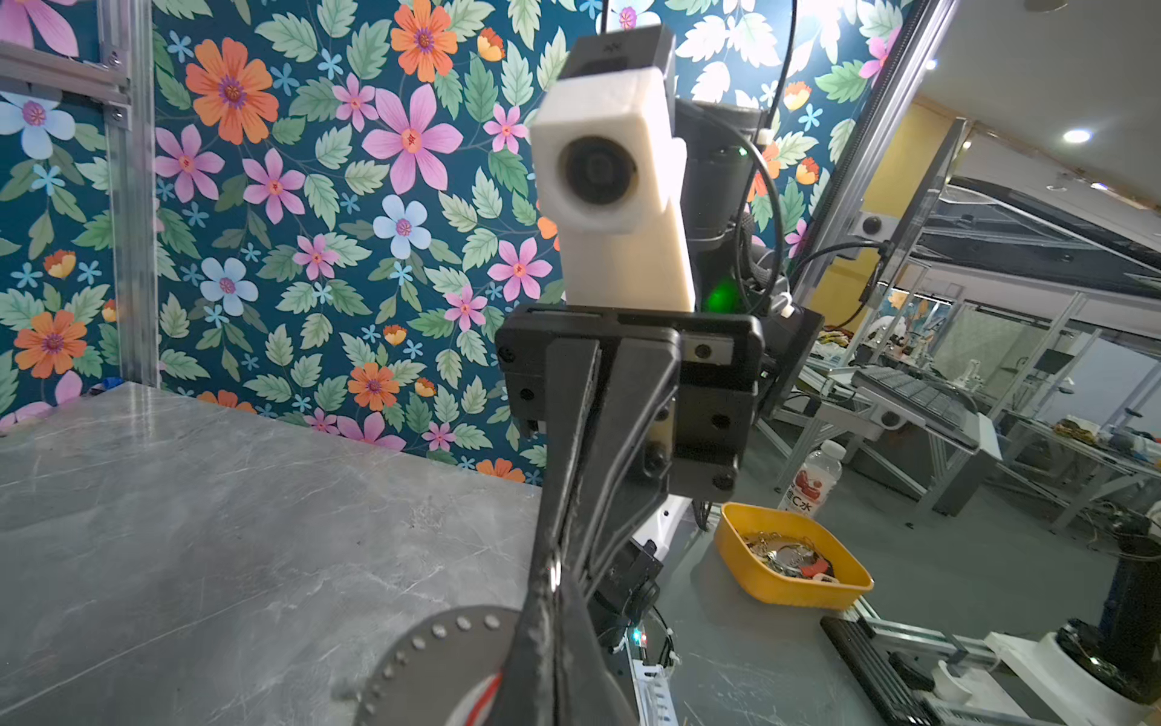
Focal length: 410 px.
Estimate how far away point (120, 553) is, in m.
0.42
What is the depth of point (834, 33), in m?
0.57
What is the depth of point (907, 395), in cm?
55.8
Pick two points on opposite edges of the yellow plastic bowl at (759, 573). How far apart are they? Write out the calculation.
Actual span ≈ 26.8 cm
Edge pixels: (716, 546), (868, 573)
Apparent span = √((868 - 716)² + (573 - 546)²) = 154 px
